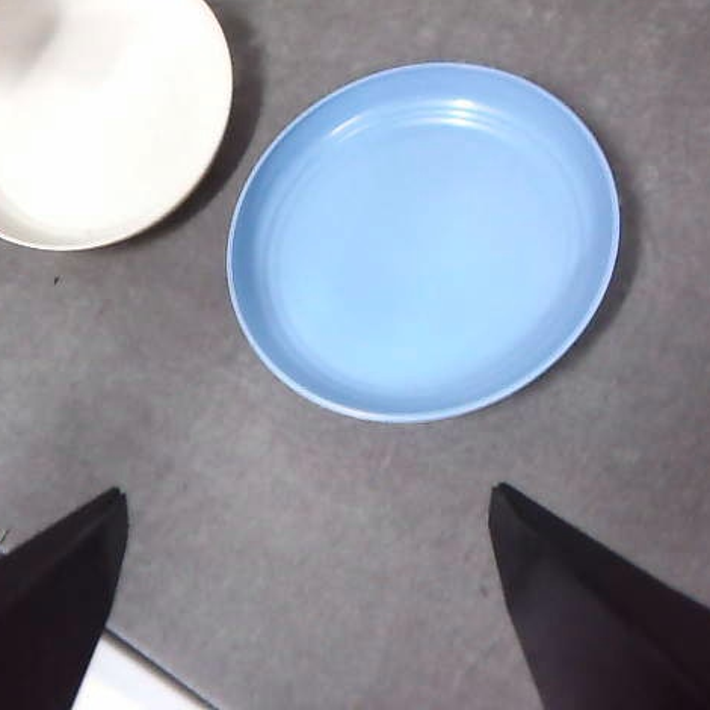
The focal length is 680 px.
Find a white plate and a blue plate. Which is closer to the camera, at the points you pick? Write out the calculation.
White plate: pixel (76, 127), depth ≈ 47.3 cm
Blue plate: pixel (425, 233), depth ≈ 37.4 cm
Comparison: 37.4 < 47.3
Closer: blue plate
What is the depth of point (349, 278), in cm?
37.6
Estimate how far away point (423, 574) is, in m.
0.32
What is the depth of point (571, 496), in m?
0.32
